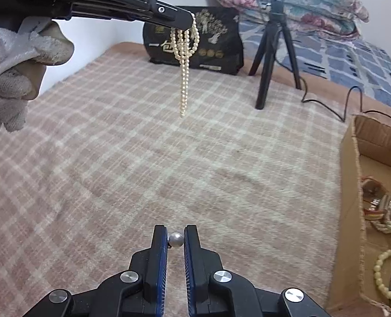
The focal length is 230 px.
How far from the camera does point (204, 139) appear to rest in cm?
32.9

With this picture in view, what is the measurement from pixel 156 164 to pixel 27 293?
22.9 cm

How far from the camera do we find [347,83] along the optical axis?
516 mm

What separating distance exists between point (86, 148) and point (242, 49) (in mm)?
385

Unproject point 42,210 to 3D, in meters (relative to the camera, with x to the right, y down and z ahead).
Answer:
(-0.195, 0.065, 0.246)

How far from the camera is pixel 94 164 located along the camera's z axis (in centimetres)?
29.8

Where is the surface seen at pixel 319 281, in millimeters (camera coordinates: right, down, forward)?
(124, 117, 180)

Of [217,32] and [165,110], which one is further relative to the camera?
[217,32]

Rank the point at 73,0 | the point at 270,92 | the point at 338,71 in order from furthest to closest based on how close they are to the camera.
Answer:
the point at 338,71 → the point at 270,92 → the point at 73,0

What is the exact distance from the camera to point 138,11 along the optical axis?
0.449ft

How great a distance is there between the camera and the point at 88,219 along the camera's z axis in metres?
0.238

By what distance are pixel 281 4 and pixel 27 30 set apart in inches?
14.93

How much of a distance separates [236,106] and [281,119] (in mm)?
78

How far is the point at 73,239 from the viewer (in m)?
0.220

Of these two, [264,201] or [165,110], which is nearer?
[264,201]

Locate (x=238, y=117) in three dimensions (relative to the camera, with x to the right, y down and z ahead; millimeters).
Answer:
(70, -66, 366)

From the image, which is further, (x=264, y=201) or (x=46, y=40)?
(x=264, y=201)

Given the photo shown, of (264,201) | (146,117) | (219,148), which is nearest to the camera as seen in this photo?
(264,201)

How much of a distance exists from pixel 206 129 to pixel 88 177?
181 mm

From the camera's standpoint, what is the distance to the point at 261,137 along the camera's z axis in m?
0.329

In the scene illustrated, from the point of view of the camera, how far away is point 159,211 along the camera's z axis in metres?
0.245

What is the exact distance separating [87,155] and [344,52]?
97.6 cm

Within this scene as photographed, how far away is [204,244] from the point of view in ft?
0.714
